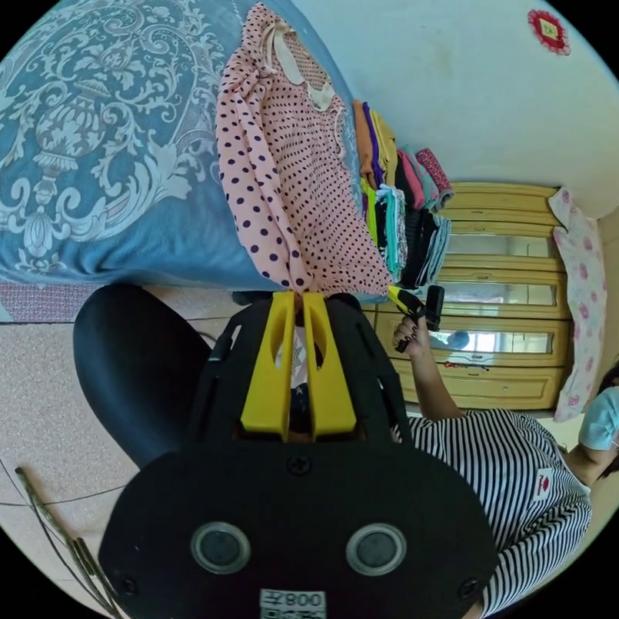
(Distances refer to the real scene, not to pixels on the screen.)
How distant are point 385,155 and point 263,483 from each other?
1200 millimetres

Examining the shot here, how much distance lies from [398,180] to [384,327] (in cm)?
135.8

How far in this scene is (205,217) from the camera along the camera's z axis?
24.5cm

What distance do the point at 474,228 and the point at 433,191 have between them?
748mm

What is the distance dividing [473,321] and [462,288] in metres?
0.312

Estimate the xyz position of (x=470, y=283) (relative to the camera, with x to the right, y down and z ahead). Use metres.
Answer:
(1.481, -0.224, 1.652)

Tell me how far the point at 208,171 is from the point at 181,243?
117 mm

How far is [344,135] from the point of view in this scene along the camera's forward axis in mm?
745

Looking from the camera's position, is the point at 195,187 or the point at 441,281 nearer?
the point at 195,187

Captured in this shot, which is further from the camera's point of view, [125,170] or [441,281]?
[441,281]

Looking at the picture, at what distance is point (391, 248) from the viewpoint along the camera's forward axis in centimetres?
91.7

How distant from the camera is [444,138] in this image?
112.3 cm

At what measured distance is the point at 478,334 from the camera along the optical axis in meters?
1.624

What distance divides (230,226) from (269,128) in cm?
24.6

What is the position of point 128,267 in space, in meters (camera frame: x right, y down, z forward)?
(-0.229, -0.051, 0.210)

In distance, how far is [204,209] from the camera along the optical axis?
24.2cm

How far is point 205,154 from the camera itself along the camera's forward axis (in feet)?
0.769

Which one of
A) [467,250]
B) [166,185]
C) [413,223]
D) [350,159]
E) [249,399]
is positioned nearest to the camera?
[249,399]

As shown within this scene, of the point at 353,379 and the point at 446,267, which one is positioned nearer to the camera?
the point at 353,379

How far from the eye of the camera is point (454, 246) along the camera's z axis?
5.647 ft

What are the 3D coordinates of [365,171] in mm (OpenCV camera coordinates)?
(282, -672, 908)

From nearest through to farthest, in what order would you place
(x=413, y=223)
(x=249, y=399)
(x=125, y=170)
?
(x=249, y=399) → (x=125, y=170) → (x=413, y=223)

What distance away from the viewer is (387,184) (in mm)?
1007
